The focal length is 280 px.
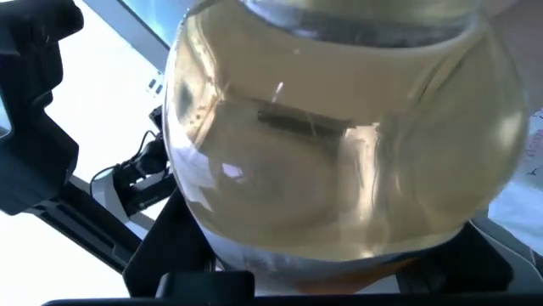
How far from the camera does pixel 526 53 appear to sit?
60.6 cm

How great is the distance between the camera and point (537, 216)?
1.126 ft

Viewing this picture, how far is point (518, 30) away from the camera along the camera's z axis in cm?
65.8

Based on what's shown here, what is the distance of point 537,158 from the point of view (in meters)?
0.362

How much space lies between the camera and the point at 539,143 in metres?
0.356
